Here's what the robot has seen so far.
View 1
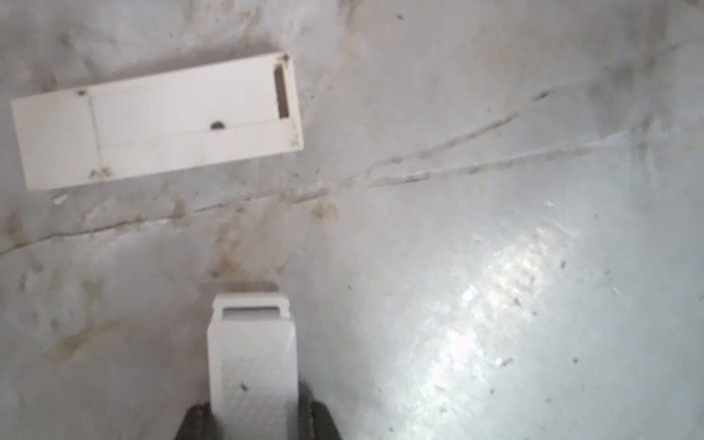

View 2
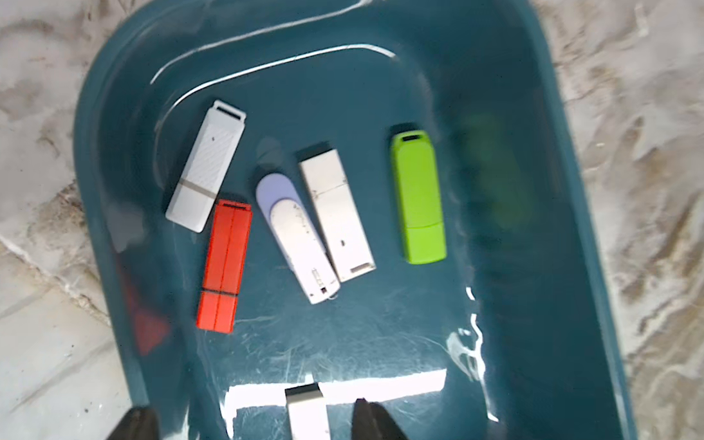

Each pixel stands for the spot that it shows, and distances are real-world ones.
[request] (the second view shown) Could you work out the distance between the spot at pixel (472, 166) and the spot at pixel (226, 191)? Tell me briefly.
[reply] roughly 11.3 centimeters
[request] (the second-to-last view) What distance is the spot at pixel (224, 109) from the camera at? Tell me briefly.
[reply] Roughly 7.4 centimeters.
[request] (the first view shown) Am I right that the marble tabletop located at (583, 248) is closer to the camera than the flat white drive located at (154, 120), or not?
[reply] nope
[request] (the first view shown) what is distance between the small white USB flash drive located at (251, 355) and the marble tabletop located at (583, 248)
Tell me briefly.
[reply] Best guess: 6.7 centimeters.
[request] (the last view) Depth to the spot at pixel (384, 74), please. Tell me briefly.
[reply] Its depth is about 20.8 centimeters.
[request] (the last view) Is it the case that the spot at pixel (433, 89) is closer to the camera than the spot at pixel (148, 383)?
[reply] nope
